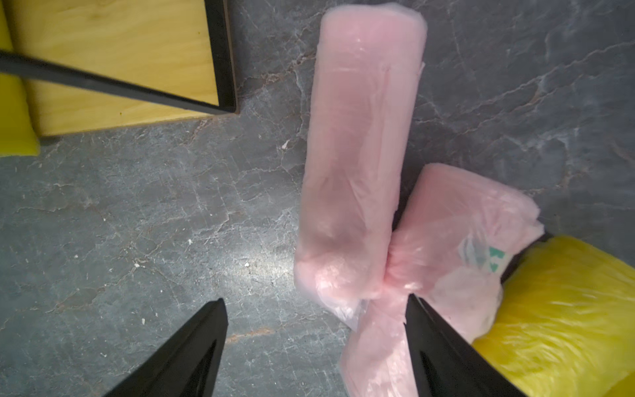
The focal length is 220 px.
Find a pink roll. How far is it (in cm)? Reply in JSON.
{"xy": [371, 44], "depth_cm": 10.1}
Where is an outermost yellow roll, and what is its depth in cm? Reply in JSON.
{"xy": [559, 342], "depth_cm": 10.1}
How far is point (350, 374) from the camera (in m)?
0.126
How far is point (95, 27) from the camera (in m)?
0.163
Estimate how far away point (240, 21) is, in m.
0.147
